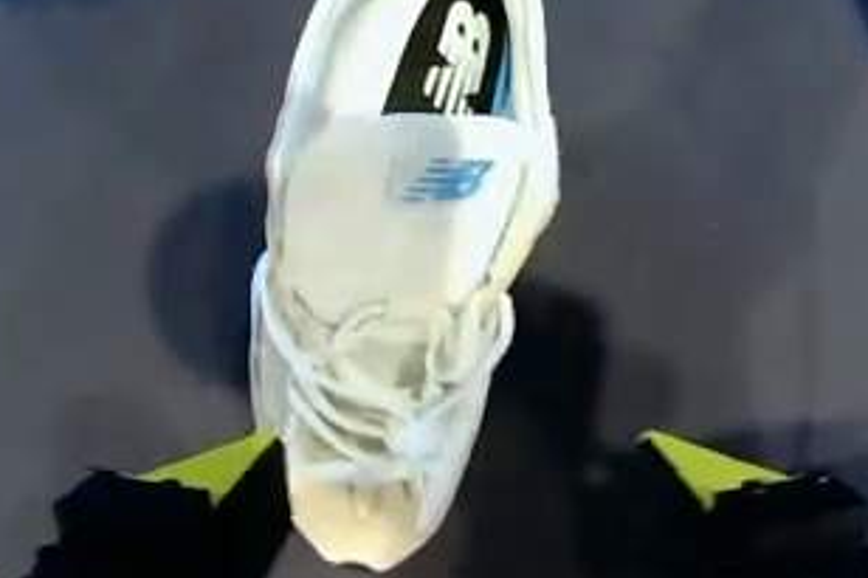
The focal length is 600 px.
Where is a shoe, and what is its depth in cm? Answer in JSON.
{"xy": [410, 170], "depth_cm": 19.9}
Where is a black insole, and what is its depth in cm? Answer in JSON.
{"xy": [449, 74], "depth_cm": 24.7}
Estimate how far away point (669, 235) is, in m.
0.302
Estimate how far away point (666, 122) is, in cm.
30.4
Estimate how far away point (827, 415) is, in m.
0.312
